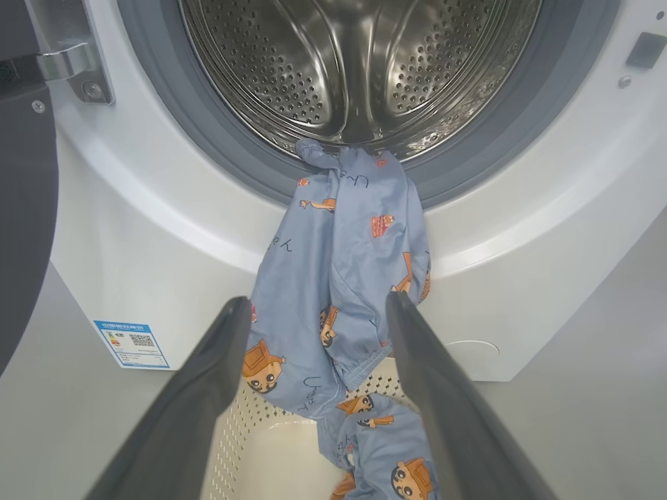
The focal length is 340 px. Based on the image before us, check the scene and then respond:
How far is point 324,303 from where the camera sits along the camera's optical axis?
12.11 inches

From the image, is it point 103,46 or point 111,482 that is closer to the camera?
point 111,482

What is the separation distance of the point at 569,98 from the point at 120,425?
608 millimetres

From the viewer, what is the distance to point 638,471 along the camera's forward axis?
0.444m

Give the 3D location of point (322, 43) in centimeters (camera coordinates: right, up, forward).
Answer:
(-1.8, 31.5, 52.5)

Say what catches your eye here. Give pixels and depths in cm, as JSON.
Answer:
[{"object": "drum", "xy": [356, 62], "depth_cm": 54.2}]

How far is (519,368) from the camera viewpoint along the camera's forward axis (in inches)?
18.98

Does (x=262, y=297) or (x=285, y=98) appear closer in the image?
(x=262, y=297)

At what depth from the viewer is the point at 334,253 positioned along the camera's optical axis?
29.1 cm

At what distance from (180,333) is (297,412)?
0.178m

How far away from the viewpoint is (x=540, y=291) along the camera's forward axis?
368 mm

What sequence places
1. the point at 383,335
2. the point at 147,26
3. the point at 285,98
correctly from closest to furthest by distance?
1. the point at 147,26
2. the point at 383,335
3. the point at 285,98

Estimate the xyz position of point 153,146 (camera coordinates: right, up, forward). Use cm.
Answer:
(-14.6, 8.4, 27.3)

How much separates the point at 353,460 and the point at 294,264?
0.260 metres

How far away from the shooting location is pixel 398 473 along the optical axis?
1.098ft

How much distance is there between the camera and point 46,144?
0.207 m

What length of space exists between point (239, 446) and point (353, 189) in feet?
1.128

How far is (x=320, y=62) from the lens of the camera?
21.40 inches
